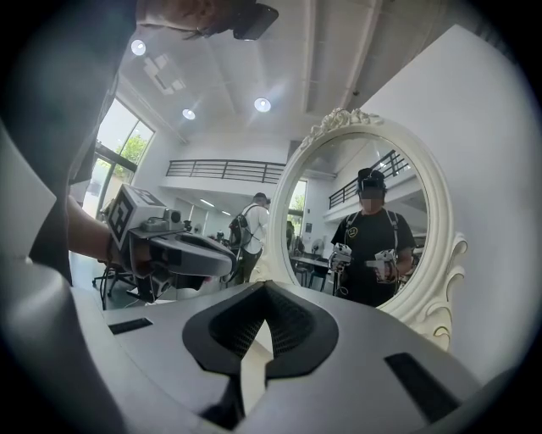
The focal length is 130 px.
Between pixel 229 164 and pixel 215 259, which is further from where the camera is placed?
pixel 229 164

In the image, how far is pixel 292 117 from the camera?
366.3 cm

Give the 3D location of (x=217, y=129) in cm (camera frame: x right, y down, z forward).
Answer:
(-210.3, -342.6, 426.9)

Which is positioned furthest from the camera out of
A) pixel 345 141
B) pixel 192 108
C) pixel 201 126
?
pixel 201 126

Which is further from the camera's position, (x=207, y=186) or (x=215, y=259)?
(x=207, y=186)

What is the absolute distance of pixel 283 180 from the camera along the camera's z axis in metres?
0.524

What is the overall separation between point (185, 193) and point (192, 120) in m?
2.867

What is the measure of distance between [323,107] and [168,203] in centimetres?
670.7

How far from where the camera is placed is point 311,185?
5.382 metres

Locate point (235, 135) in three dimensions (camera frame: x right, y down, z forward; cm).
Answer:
(-135.2, -314.7, 440.5)

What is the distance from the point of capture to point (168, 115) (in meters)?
3.193

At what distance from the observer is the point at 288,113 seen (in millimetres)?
3539

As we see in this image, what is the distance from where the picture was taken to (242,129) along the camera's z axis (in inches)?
168.05

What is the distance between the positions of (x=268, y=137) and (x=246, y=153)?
105.5 cm

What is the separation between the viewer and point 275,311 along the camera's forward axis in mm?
86

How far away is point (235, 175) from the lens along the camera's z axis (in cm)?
410.0

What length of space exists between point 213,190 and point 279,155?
8.248ft

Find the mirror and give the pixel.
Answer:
[377,230]
